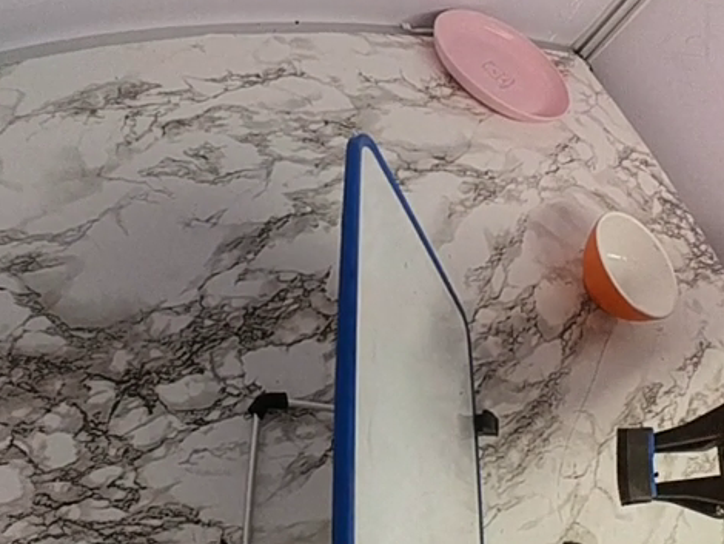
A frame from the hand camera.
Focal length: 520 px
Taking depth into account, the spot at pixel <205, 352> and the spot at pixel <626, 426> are 14.5 in apart.
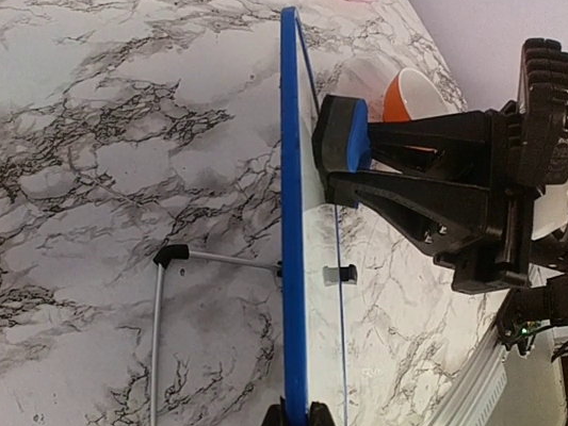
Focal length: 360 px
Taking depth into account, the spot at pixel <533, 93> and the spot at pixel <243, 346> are 9.5 in apart.
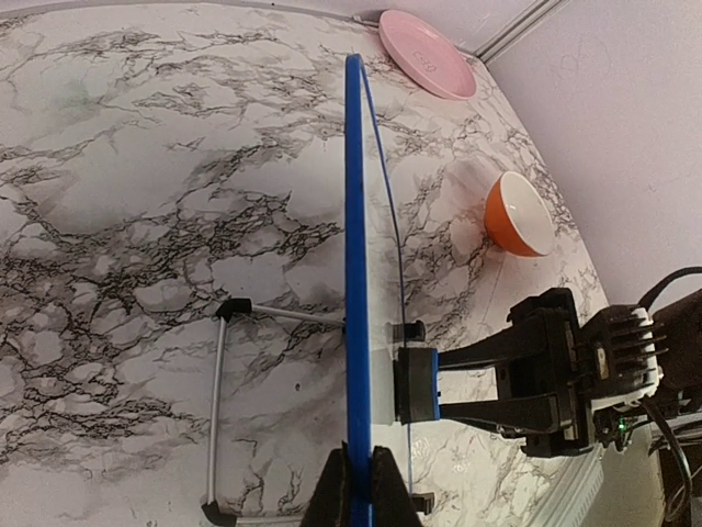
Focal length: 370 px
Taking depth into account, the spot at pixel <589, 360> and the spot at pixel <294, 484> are 8.2 in apart.
